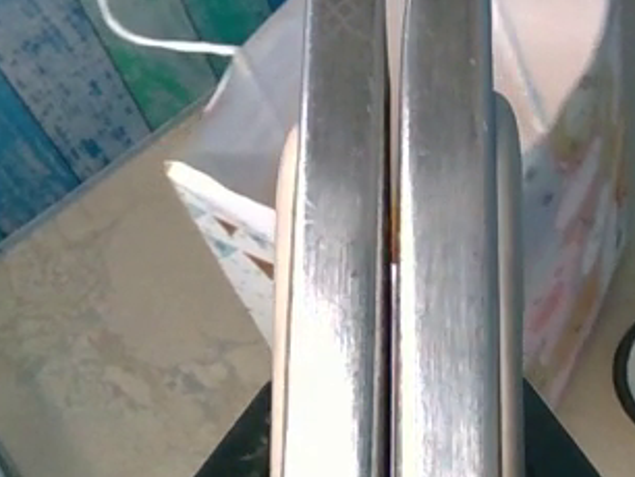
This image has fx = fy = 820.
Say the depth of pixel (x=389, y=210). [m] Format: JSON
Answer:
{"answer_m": 0.076}
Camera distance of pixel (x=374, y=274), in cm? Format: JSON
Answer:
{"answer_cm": 7.4}
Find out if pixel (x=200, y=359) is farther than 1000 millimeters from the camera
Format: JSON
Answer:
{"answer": false}
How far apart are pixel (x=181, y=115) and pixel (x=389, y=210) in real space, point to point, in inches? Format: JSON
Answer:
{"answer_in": 29.3}
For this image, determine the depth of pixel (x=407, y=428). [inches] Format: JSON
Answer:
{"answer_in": 2.7}
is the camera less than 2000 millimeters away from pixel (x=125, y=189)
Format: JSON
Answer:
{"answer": true}
